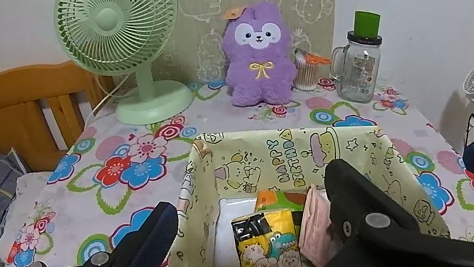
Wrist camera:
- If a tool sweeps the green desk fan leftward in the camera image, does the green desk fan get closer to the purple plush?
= no
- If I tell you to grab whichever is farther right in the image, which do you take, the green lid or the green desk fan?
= the green lid
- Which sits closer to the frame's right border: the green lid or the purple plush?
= the green lid
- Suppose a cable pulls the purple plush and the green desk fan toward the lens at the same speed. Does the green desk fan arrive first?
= yes
